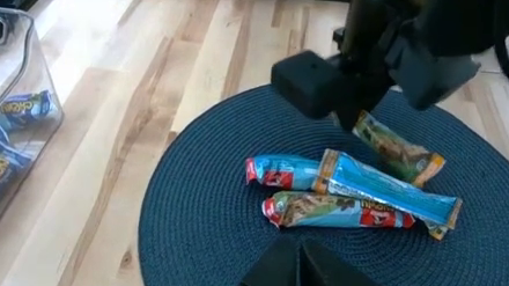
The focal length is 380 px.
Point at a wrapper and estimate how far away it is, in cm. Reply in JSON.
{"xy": [294, 207], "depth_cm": 33.0}
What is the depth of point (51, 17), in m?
0.54
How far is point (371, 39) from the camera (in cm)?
29.6
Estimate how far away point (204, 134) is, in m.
0.40
